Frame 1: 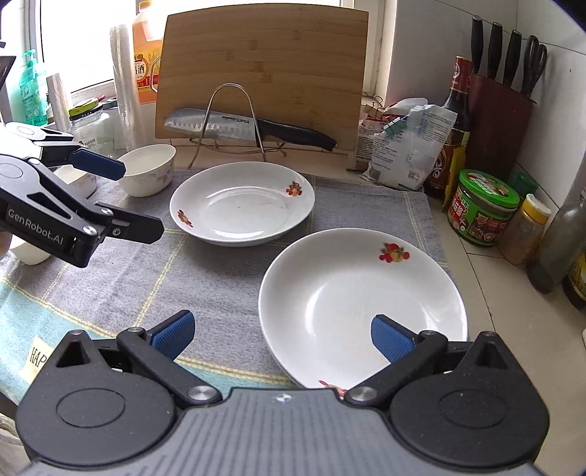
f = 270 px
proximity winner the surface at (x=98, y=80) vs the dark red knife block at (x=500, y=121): dark red knife block at (x=500, y=121)
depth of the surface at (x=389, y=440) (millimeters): 37
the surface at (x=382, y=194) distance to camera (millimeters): 395
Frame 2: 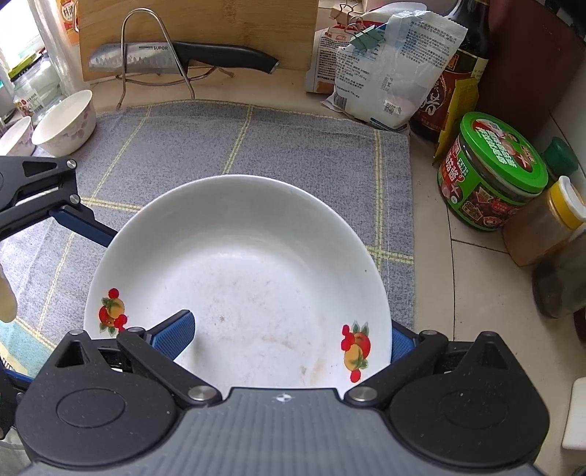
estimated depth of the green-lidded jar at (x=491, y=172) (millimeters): 170
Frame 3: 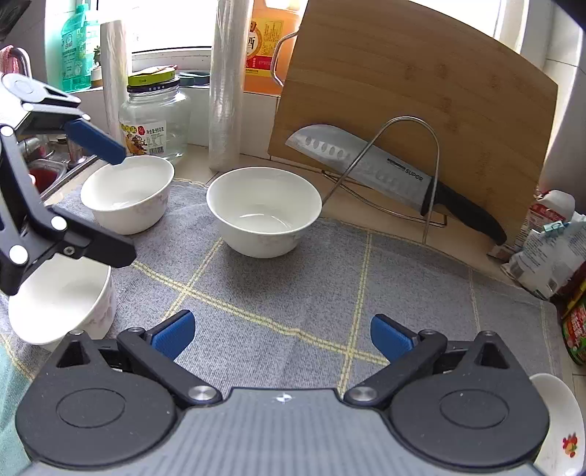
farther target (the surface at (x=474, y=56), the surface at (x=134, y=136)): surface at (x=134, y=136)
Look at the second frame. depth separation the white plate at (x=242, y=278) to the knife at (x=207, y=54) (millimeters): 76
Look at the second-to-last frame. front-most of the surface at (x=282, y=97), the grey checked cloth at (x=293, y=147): grey checked cloth at (x=293, y=147)
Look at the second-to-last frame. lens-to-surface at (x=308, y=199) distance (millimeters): 134
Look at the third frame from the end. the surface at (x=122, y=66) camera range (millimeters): 357
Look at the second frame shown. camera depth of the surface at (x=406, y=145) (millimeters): 246
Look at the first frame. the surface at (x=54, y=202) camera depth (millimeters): 92
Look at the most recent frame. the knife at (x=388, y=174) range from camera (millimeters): 287
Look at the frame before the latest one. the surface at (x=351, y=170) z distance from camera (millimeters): 252
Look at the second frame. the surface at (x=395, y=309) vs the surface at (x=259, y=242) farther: surface at (x=395, y=309)
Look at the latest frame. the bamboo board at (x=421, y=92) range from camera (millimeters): 243
